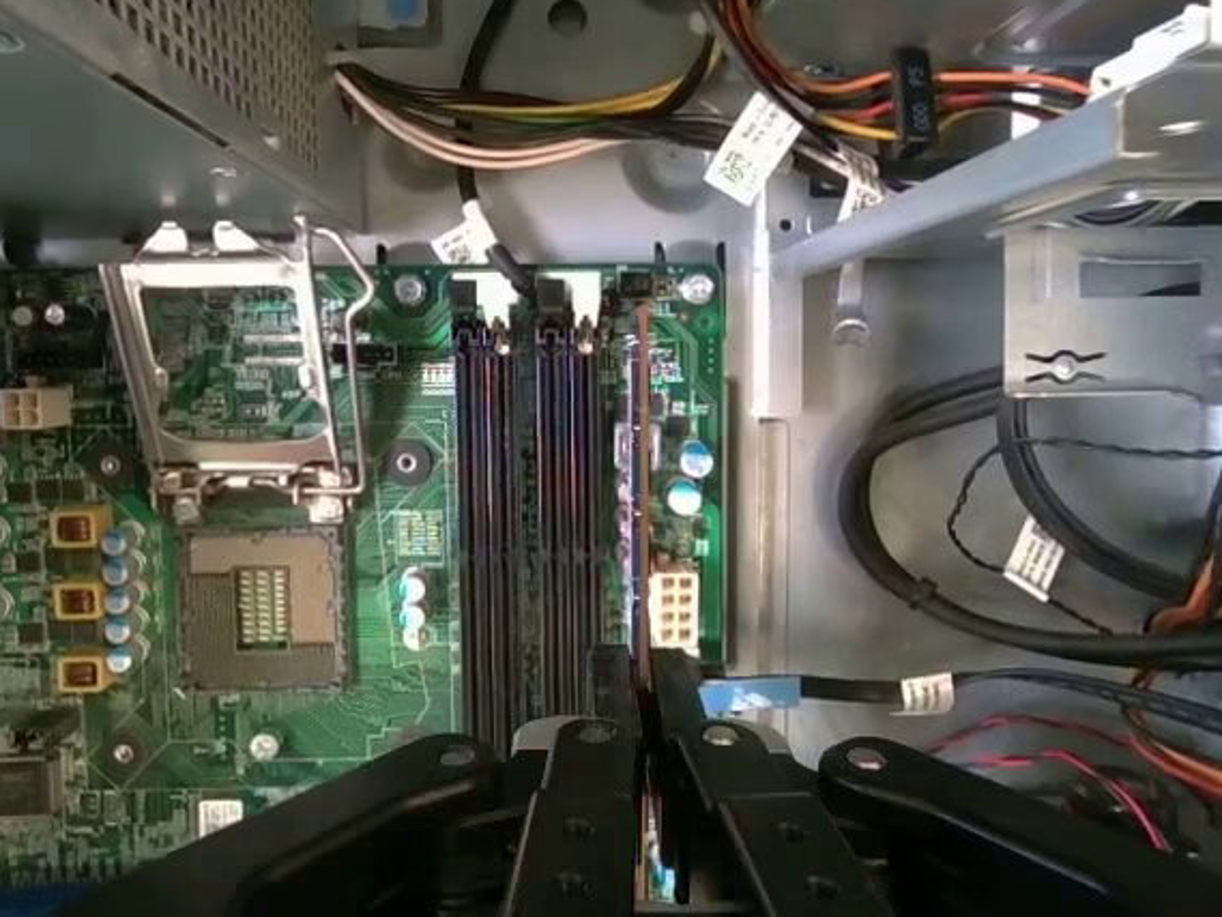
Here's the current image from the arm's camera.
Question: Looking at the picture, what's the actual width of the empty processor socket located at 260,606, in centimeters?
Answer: 4.0 cm

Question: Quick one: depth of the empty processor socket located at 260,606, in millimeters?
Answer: 216 mm

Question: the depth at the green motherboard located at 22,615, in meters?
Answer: 0.216 m

